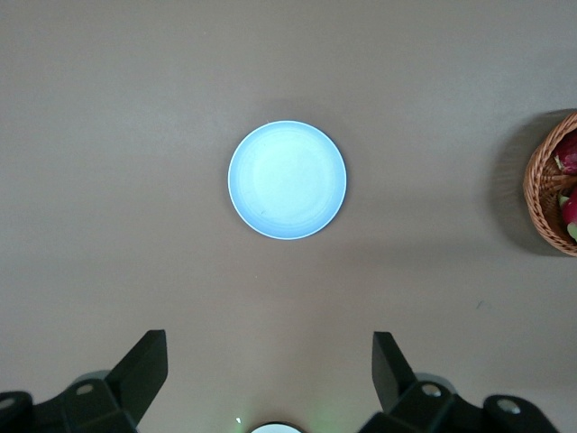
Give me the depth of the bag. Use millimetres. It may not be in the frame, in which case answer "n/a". n/a
Please determine how far apart the spot at pixel (168, 90) and the spot at pixel (497, 204) are. Use millimetres. The spot at pixel (168, 90) and the spot at pixel (497, 204) are 599 millimetres apart.
